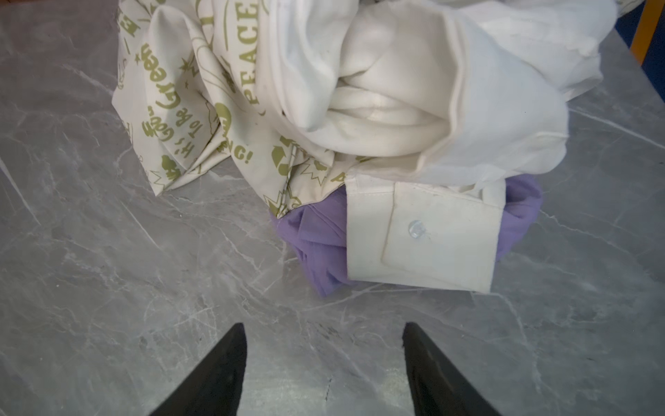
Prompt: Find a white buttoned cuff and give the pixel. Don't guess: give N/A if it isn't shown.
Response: [432, 237]

